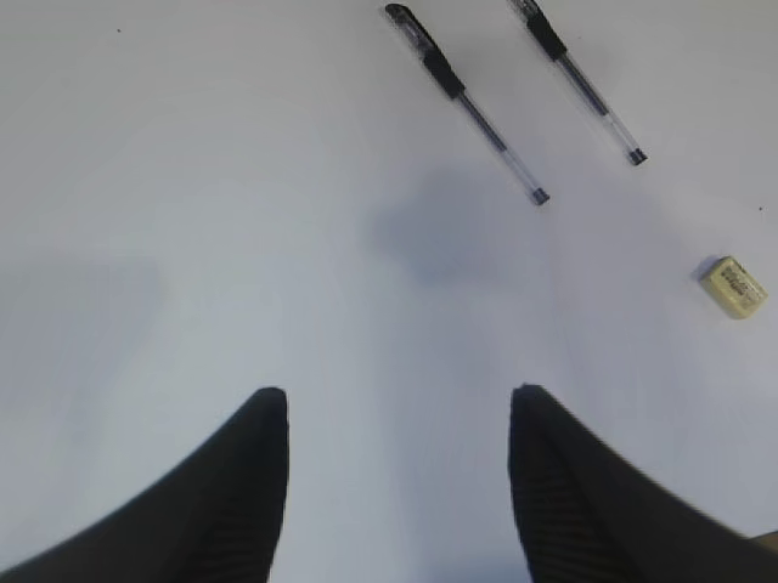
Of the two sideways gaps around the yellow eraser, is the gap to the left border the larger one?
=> yes
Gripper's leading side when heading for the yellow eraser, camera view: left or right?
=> right
